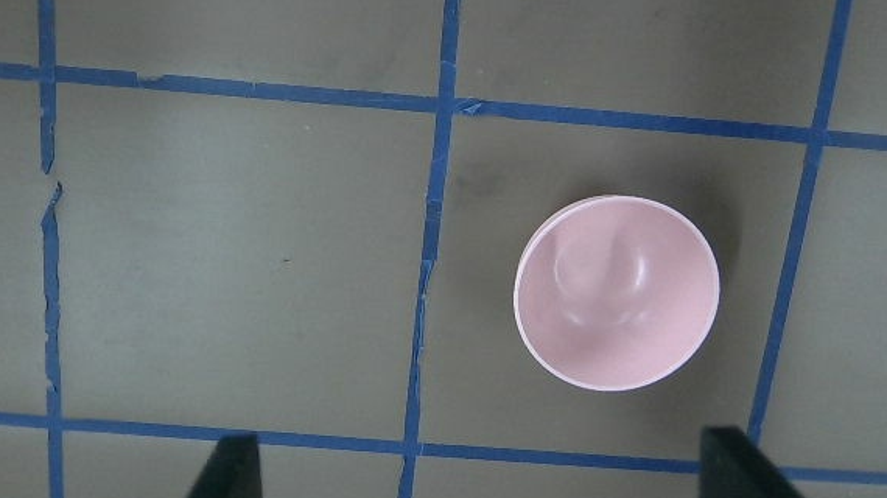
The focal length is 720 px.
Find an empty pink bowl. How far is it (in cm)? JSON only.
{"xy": [617, 293], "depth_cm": 46.8}
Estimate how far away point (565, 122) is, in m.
0.449
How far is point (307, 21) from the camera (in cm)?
43.3
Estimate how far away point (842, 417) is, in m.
0.497
